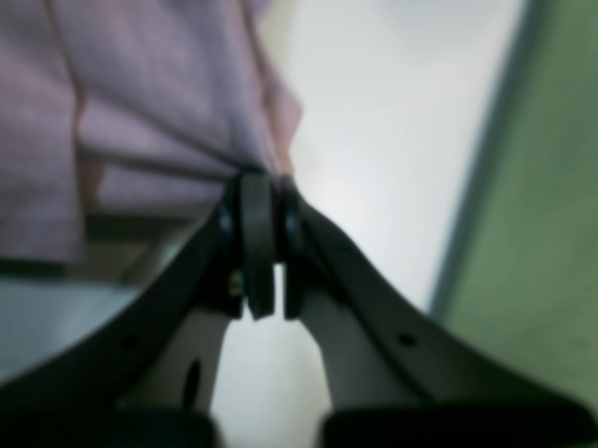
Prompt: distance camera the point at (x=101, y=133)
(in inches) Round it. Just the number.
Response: 4

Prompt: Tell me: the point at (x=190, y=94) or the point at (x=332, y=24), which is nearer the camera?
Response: point at (x=190, y=94)

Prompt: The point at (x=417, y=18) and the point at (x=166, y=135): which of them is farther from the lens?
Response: point at (x=417, y=18)

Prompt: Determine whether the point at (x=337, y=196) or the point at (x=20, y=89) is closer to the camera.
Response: point at (x=20, y=89)

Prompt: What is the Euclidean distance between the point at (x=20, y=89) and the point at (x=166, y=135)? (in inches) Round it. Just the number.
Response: 2

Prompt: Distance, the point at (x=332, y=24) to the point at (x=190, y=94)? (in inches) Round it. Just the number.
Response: 3

